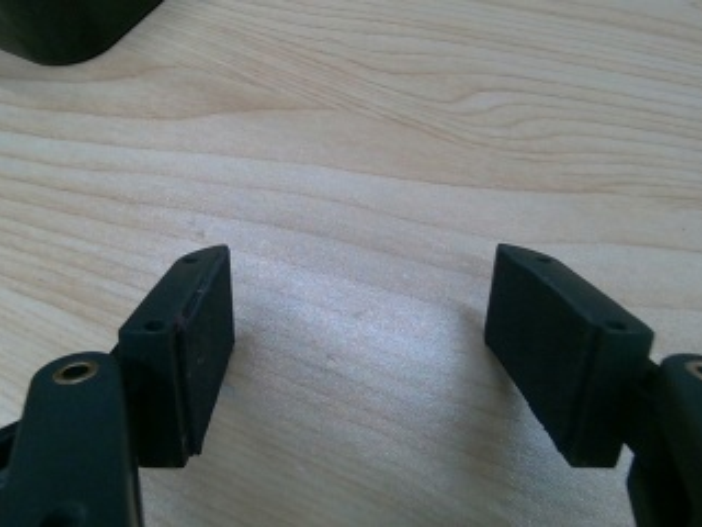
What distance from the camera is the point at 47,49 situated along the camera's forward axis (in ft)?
0.46

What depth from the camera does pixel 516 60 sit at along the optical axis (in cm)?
15.4

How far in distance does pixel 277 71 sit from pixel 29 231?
0.279ft

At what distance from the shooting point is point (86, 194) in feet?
0.41

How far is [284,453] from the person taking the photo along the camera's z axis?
9.5 cm

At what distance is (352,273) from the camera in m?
0.12

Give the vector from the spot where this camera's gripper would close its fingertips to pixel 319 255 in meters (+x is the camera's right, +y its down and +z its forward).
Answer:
(-0.010, -0.008, 0.005)

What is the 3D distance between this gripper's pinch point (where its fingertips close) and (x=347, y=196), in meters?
0.03

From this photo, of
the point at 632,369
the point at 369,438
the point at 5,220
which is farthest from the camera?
the point at 5,220

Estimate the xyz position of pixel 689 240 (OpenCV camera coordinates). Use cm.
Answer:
(8.4, -0.6, 12.3)

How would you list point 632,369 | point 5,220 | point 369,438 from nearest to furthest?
point 632,369 < point 369,438 < point 5,220

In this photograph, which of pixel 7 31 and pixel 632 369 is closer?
pixel 632 369

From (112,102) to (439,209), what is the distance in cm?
10.3

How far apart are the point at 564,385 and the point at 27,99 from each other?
163 millimetres

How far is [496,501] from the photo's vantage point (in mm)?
93

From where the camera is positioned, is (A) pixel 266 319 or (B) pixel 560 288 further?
(A) pixel 266 319

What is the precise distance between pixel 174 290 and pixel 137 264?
47 millimetres

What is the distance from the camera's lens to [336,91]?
0.475ft

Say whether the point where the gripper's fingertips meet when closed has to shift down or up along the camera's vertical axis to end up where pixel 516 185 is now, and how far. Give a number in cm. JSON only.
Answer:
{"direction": "up", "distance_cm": 2.7}

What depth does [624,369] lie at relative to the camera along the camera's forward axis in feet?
0.21

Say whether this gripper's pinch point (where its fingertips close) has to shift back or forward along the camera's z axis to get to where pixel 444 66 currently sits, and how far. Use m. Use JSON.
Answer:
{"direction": "forward", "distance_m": 0.039}

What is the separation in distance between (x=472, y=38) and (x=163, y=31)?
0.10m

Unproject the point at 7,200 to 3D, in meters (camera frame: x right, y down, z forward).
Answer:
(-0.092, -0.017, 0.122)

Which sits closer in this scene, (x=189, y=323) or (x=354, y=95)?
(x=189, y=323)

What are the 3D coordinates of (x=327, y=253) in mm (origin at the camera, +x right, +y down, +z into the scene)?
(-6, -2, 118)

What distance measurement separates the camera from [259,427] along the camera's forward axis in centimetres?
9.7

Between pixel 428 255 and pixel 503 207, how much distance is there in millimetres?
25
